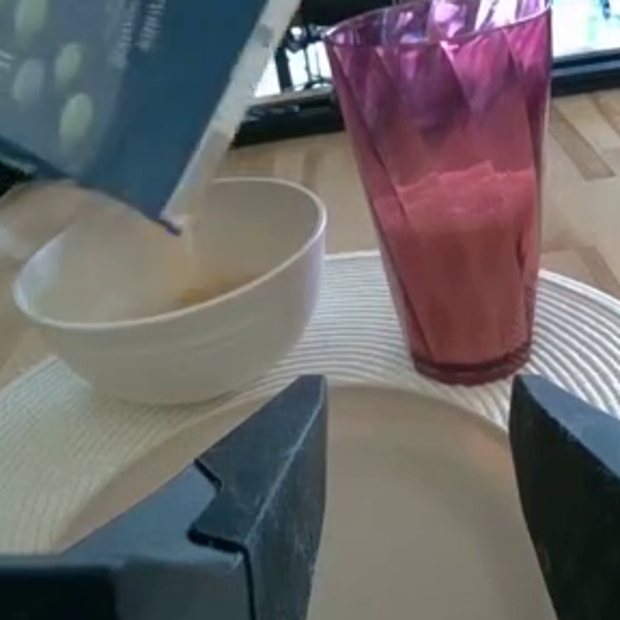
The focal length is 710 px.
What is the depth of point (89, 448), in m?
0.33
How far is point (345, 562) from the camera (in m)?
0.25
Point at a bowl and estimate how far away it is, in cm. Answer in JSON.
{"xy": [145, 339], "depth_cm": 28.0}
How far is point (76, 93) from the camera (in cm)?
28.2
